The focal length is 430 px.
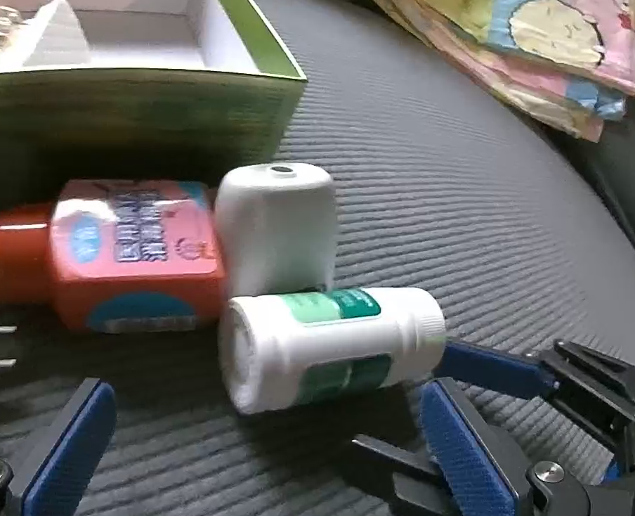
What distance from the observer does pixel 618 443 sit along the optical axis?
4.98 inches

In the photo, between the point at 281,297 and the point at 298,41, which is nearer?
the point at 281,297

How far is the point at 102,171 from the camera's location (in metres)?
0.163

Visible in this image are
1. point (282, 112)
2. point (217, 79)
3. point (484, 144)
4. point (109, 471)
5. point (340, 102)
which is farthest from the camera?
point (484, 144)

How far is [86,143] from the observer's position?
5.83 inches

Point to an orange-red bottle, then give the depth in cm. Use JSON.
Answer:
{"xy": [111, 261], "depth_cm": 12.4}

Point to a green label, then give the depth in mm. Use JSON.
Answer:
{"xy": [345, 377], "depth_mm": 139}

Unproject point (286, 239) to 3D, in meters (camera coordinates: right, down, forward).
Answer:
(-0.011, -0.007, 0.154)

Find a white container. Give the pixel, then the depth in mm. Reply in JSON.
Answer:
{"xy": [277, 229], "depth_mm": 151}

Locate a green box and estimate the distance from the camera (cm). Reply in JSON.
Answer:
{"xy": [19, 120], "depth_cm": 12.4}

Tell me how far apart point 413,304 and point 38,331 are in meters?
0.139

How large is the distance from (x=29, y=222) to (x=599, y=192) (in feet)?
2.351

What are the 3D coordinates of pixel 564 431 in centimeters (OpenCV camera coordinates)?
(15.0, 10.1, 21.3)

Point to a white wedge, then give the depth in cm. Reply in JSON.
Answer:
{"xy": [47, 39], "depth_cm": 14.1}

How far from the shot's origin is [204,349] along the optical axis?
15.7cm

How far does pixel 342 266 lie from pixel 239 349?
9.0 cm

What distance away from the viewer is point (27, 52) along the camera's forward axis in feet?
0.418

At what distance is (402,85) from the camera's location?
1.319ft

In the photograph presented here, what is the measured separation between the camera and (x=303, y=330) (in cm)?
13.2

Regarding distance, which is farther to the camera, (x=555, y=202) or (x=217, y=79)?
(x=555, y=202)

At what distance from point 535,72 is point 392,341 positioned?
619 mm

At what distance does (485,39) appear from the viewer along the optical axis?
59.0 centimetres
